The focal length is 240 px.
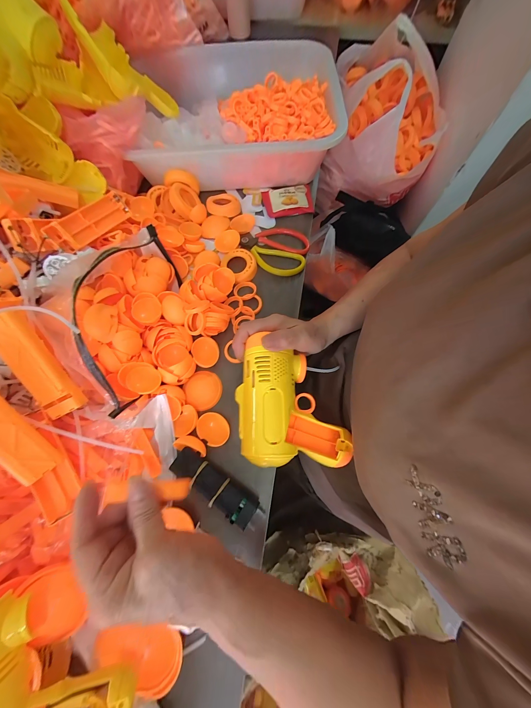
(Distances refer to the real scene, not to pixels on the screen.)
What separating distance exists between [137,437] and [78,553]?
0.140 m

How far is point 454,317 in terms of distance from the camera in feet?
0.546

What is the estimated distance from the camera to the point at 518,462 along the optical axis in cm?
12.3

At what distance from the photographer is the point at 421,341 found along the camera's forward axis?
18.2cm

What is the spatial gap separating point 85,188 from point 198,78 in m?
0.414

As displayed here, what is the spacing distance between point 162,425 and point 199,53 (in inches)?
26.64

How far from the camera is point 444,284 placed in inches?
7.07

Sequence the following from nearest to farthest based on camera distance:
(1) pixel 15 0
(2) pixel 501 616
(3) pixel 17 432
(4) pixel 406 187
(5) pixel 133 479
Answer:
(2) pixel 501 616
(5) pixel 133 479
(3) pixel 17 432
(1) pixel 15 0
(4) pixel 406 187

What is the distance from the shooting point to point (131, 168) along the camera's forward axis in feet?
1.241

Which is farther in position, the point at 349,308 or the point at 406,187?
the point at 406,187

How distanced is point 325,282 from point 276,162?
30.0cm

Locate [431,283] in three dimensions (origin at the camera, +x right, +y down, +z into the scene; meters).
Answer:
(0.133, -0.057, 0.190)

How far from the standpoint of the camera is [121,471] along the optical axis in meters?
0.281

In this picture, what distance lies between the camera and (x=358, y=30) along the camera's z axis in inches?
26.38

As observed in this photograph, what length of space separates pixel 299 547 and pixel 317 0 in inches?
48.81

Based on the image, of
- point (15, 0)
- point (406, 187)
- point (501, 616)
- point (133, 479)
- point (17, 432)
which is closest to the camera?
point (501, 616)

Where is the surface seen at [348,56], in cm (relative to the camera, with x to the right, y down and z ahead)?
(20.8, -74.3, 59.1)

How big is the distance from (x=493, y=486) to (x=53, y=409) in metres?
0.361

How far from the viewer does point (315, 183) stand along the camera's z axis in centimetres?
41.8

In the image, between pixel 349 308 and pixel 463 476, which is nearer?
pixel 463 476

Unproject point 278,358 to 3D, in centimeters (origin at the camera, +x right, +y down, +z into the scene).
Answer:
(1.4, 0.5, 25.6)

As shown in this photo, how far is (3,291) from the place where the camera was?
25.3 cm
